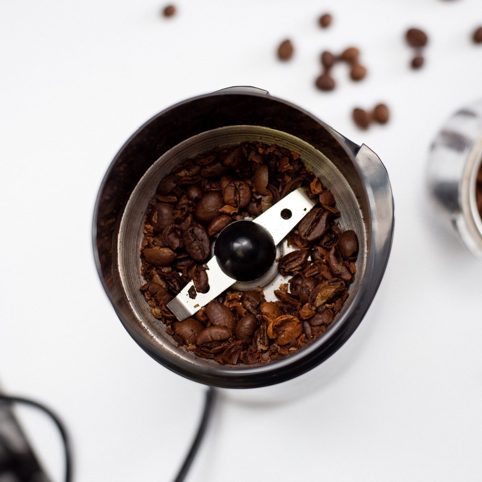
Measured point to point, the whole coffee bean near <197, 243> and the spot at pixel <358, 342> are 0.061m apart.
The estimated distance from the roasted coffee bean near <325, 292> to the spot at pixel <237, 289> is 0.032m.
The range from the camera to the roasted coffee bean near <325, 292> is 0.215m.
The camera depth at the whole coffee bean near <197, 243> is 0.227m.
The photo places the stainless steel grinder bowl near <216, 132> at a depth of 0.224m.
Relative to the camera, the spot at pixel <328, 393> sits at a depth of 0.244m.
